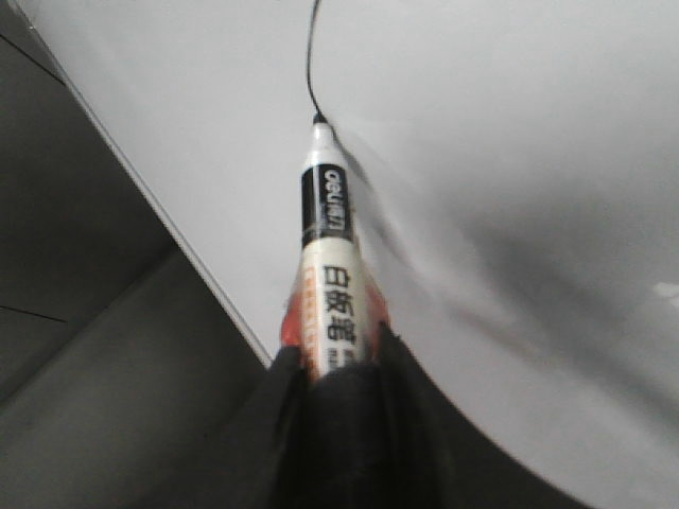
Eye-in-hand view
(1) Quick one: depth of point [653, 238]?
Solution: 0.107 meters
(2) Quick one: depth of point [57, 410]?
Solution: 1.202 meters
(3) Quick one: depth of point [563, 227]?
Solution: 0.123 meters
